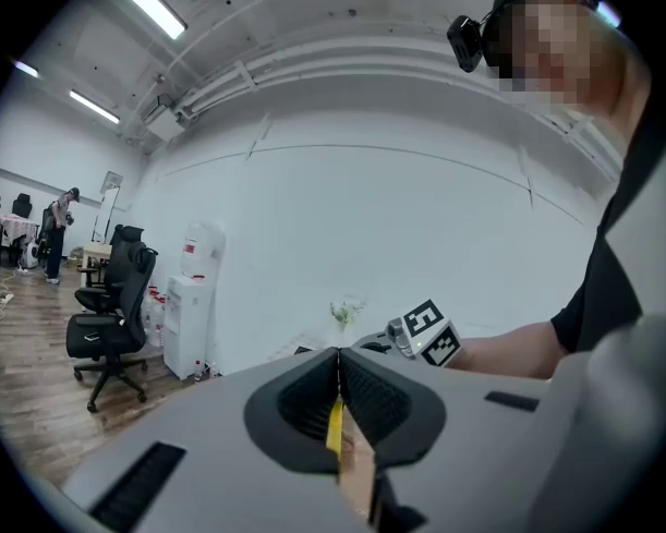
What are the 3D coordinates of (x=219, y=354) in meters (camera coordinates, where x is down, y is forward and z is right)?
(0.775, 1.170, -0.995)

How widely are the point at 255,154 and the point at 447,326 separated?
6.194 feet

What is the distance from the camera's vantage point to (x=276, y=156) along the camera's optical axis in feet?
4.182

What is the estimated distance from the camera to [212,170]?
1489 millimetres

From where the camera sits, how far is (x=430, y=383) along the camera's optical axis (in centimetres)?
5.7

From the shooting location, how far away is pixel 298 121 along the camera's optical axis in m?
1.295

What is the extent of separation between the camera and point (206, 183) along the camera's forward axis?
147.6 centimetres

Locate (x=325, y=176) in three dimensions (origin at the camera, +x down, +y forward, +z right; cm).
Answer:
(-67.2, 113.3, -5.6)

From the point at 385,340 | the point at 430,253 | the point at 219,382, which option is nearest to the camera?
the point at 219,382

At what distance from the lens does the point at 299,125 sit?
50.41 inches

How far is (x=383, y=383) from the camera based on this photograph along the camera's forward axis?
0.221 ft

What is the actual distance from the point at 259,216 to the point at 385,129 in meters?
1.247

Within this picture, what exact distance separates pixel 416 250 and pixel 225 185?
1797mm

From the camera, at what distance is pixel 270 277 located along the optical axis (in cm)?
113.3

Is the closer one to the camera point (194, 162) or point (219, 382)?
point (219, 382)

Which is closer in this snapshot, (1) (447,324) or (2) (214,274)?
(1) (447,324)

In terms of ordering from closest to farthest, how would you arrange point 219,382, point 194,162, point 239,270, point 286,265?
point 219,382 < point 286,265 < point 239,270 < point 194,162

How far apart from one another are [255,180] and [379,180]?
3.447ft

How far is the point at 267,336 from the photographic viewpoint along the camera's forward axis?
3.569 ft

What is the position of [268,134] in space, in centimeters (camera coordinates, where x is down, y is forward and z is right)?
(-135.0, 135.6, -65.2)

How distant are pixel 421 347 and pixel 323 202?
1.098 metres

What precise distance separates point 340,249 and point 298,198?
0.510m

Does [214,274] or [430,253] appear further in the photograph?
[214,274]
